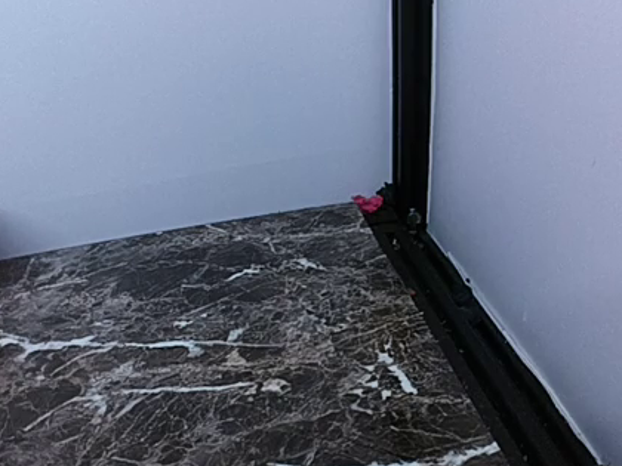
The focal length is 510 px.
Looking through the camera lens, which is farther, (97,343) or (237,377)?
(97,343)

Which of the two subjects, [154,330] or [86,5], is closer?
[154,330]

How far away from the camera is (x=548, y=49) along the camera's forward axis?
0.265m

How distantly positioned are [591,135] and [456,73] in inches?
6.89

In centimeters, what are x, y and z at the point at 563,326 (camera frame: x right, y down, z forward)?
(15.9, 5.9, 29.0)

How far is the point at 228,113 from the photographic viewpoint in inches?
18.11

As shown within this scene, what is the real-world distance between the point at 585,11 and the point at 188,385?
311 millimetres

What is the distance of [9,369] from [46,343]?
0.113 feet

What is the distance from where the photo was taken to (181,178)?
1.571 feet

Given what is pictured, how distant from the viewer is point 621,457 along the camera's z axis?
23.0 cm

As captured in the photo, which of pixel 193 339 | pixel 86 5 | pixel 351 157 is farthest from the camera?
pixel 351 157

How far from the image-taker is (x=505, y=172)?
1.124ft

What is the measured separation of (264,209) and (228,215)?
0.119 ft

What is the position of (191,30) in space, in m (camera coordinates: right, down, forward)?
(-0.107, -0.178, 0.418)

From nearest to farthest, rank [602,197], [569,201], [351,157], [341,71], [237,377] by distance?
[602,197] < [569,201] < [237,377] < [341,71] < [351,157]

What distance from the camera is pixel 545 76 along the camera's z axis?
0.899ft

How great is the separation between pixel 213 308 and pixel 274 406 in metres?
0.106

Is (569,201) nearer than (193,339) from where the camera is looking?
Yes

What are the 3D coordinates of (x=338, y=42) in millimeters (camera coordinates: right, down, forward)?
(23, -177, 448)

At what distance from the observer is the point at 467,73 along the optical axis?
37.6 centimetres

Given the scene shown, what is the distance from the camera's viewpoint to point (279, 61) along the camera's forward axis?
446mm

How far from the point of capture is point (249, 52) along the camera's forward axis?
438mm

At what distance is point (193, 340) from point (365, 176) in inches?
10.43
